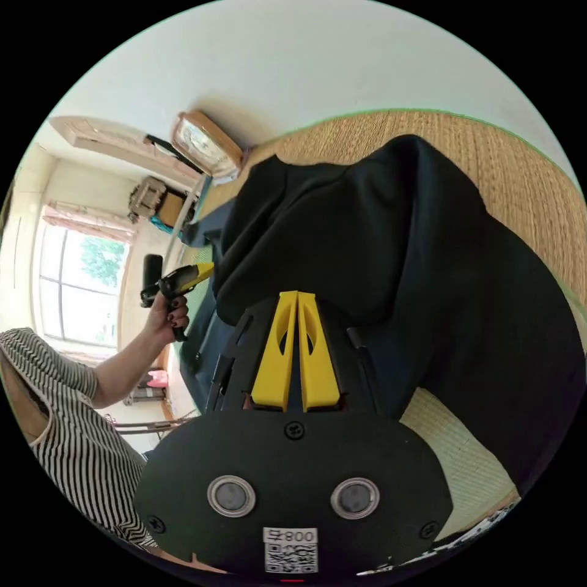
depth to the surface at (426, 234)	119 mm
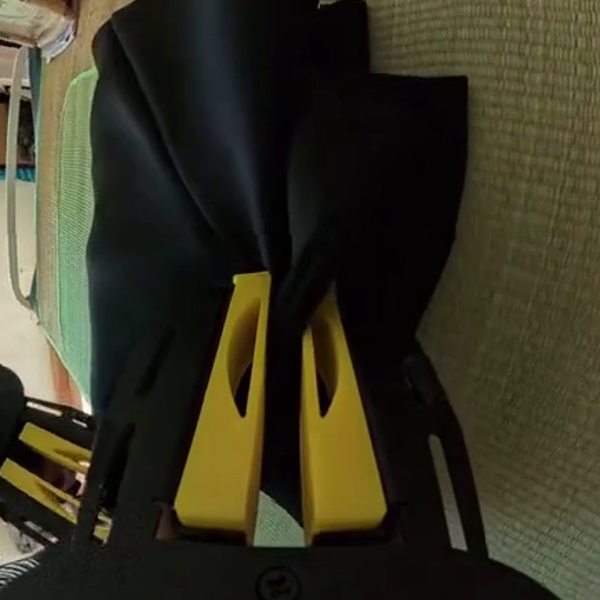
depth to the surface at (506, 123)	171 mm
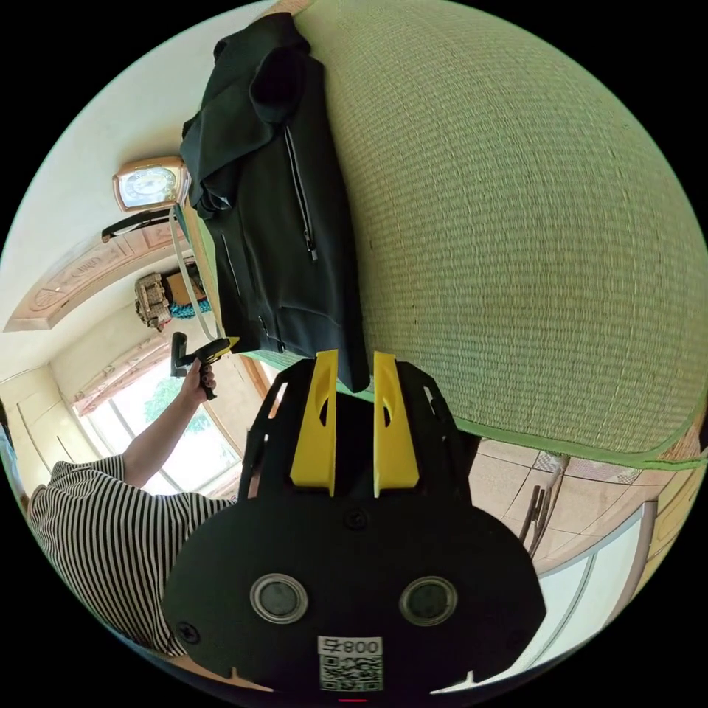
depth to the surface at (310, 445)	69 mm
